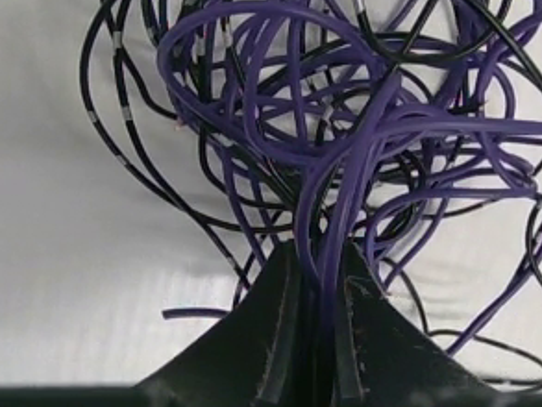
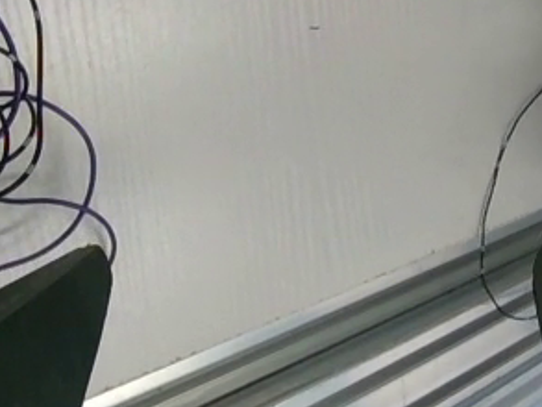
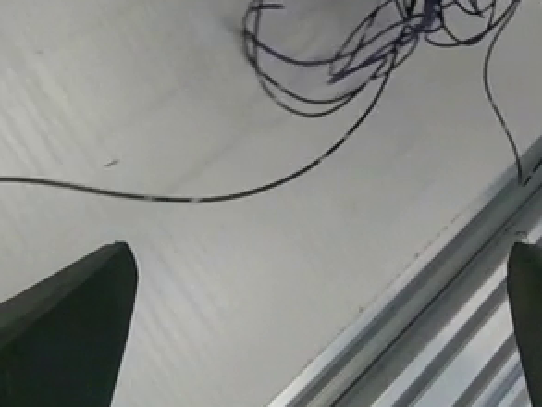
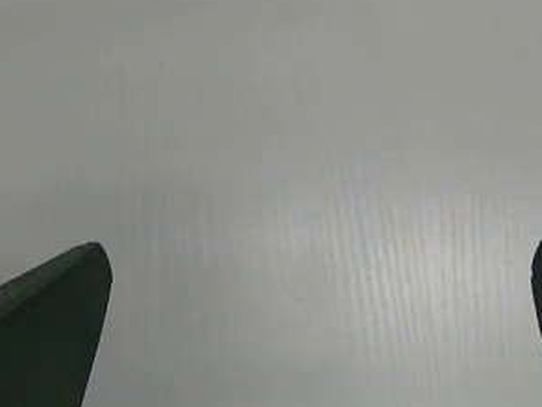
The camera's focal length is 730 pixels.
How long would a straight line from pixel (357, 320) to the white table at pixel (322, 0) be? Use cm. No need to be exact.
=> Taking depth into account, pixel (357, 320) and the white table at pixel (322, 0) are 13 centimeters apart.
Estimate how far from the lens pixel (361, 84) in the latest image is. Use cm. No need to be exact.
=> The picture puts pixel (361, 84) in the latest image at a depth of 30 centimeters.
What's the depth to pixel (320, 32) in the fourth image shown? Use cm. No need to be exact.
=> Pixel (320, 32) in the fourth image shown appears at a camera distance of 30 centimeters.
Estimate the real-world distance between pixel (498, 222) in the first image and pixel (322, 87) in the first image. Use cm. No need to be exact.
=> Pixel (322, 87) in the first image lies at a distance from pixel (498, 222) in the first image of about 8 centimeters.
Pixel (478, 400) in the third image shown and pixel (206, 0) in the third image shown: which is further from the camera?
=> Of pixel (478, 400) in the third image shown and pixel (206, 0) in the third image shown, the camera is farther from pixel (478, 400) in the third image shown.
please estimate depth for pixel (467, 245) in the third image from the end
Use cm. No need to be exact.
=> In camera coordinates, pixel (467, 245) in the third image from the end has a depth of 40 centimeters.
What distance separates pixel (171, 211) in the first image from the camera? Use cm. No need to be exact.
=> The distance from the camera to pixel (171, 211) in the first image comes out to 17 centimeters.
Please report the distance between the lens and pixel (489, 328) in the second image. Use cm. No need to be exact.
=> Pixel (489, 328) in the second image appears at a camera distance of 43 centimeters.
